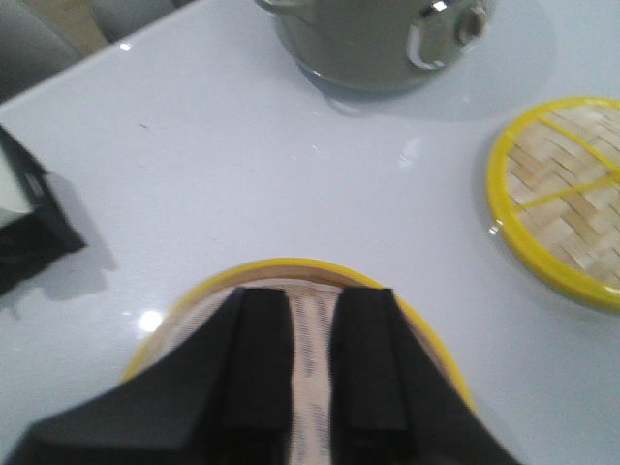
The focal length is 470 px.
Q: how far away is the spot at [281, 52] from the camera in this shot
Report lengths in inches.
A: Around 23.1 in.
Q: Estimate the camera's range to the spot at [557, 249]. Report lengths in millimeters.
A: 421 mm from the camera.
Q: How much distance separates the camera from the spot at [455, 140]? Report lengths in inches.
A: That's 20.1 in.
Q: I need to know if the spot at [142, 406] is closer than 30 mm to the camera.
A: No.
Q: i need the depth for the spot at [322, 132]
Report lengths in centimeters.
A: Estimated at 52.7 cm.
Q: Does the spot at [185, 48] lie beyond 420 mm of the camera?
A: Yes.
